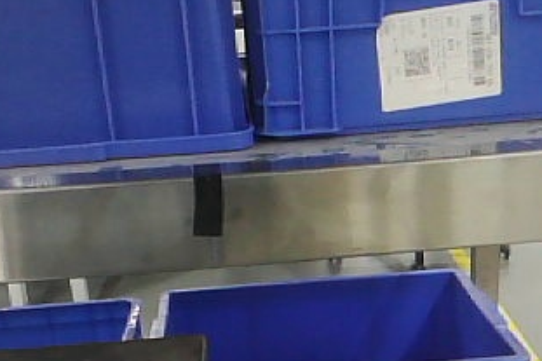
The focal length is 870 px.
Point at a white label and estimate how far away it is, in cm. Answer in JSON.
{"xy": [436, 53], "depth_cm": 69.8}
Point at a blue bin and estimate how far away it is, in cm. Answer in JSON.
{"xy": [56, 44], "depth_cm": 66.6}
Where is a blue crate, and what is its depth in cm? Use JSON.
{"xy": [534, 0], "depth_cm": 68.5}
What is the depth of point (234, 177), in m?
0.526
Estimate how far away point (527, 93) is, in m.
0.715
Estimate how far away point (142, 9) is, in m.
0.664
